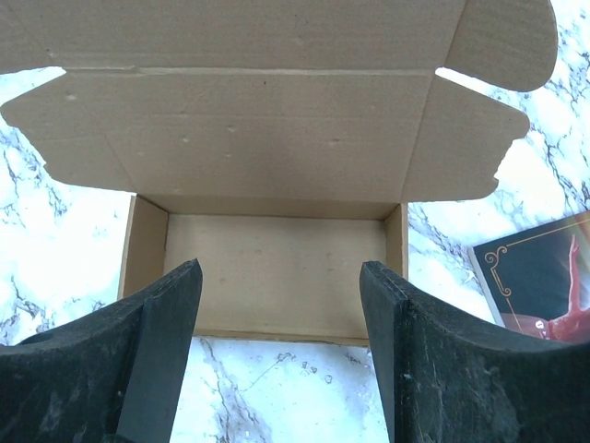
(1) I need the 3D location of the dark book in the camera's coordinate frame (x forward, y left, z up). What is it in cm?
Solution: (25.2, -16.6, -3.4)
